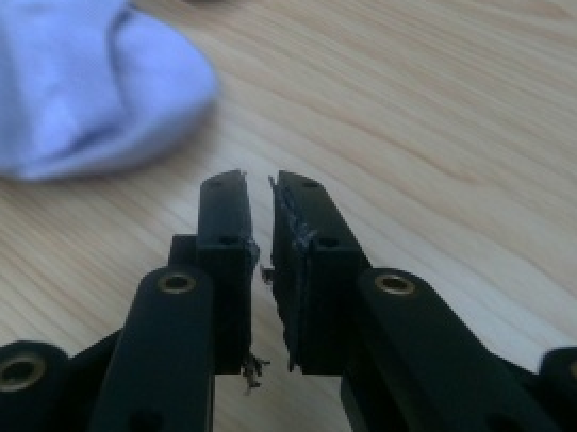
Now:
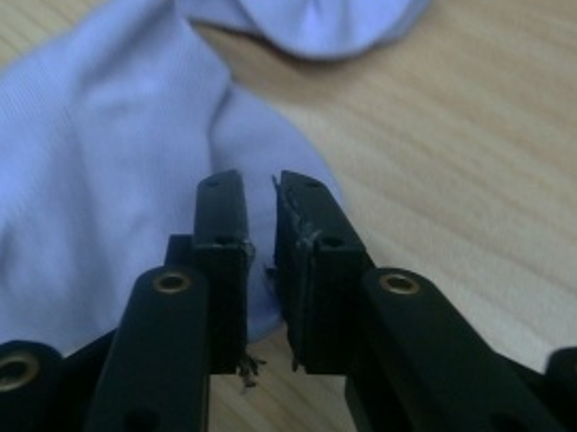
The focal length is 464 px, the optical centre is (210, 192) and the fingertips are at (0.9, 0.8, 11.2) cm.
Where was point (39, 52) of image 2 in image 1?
out of view
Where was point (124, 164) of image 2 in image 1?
[41, 48]
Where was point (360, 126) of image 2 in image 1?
[238, 39]
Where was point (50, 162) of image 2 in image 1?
out of view
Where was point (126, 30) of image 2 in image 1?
out of view
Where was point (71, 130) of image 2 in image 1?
out of view
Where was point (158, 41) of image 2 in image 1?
out of view
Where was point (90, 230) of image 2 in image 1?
[13, 90]
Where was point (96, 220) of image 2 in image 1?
[18, 84]
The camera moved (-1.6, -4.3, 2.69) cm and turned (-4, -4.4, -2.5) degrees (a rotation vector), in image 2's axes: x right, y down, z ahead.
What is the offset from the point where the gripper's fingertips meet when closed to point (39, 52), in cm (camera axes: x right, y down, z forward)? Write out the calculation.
In image 1: out of view, so can't triangulate
Estimated depth ~ 11.8 cm
Right of the camera = (x - centre x) * depth / focal length = (39 - 210) * 11.8 / 464 = -4.3 cm
Down from the camera = (y - centre y) * depth / focal length = (52 - 192) * 11.8 / 464 = -3.6 cm
From the fingertips = (right, down, depth) - fingertips = (-4.3, -3.6, 11.8) - (0.9, 0.8, 11.2) = (-5.2, -4.4, 0.6) cm
Would closing now pinch that exact spot? no
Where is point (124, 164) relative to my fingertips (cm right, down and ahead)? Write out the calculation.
In image 1: (41, 48)
Lens distortion: small
Without the rotation = (41, 48) rotated by (4, 4.4, 2.5) degrees = (84, 9)
Shift in y = 9 - 164 = -155 px
Pixels from centre = 9 - 192 = -183 px
Depth = (focal length * move down - pixels from centre * move ahead) / shift = (464 * (-4.3) - (-183) * 2.69) / (-155) = (-1995.2 - (-492.27)) / (-155) = -1502.93 / (-155) = 9.7 cm
Right of the camera = (x - centre x) * depth / focal length = (124 - 210) * 9.7 / 464 = -1.8 cm
Down from the camera = (y - centre y) * depth / focal length = (164 - 192) * 9.7 / 464 = -0.6 cm
From the fingertips = (right, down, depth) - fingertips = (-1.8, -0.6, 9.7) - (0.9, 0.8, 11.2) = (-2.7, -1.4, -1.5) cm
Would closing now pinch that exact spot? maybe
